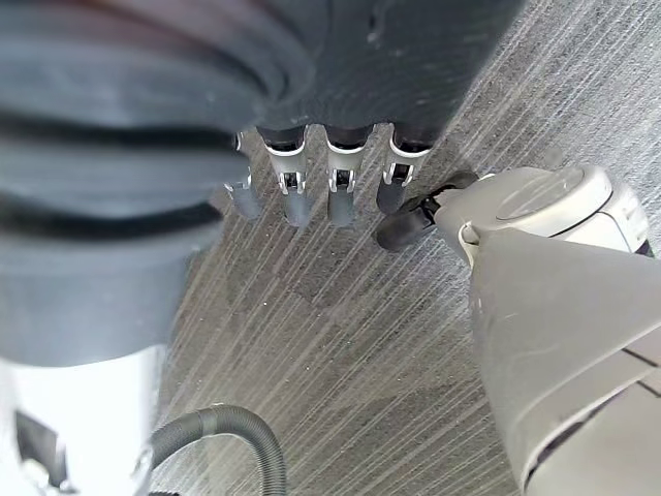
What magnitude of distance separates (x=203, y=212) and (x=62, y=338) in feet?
0.117

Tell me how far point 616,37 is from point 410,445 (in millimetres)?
836

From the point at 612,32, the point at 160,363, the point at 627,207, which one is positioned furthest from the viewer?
the point at 612,32

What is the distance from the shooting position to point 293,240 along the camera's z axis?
67.0 cm

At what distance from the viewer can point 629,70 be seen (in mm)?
449

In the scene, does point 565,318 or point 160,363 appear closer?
point 160,363

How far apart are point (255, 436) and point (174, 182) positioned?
1.754 ft

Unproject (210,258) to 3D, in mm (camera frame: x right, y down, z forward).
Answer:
(-240, -12, 744)

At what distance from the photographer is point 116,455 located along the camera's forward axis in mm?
94

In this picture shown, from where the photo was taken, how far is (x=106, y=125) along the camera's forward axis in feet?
0.163

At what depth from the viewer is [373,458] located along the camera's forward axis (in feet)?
2.676

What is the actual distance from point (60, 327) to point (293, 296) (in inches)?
25.93

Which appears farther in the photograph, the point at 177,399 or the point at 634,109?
the point at 177,399

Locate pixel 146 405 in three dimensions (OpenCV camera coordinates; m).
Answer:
(-0.048, 0.040, 0.093)

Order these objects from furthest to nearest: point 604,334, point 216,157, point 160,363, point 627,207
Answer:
point 627,207 > point 604,334 > point 160,363 > point 216,157

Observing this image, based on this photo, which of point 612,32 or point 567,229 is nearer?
point 567,229

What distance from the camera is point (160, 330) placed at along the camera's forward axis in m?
0.076

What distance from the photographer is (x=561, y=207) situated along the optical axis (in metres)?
0.211

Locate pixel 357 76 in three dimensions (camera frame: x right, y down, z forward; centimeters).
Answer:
(0.9, -4.1, 7.1)

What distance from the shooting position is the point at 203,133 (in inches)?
2.40

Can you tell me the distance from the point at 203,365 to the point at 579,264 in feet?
2.833

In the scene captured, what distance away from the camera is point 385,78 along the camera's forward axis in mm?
72
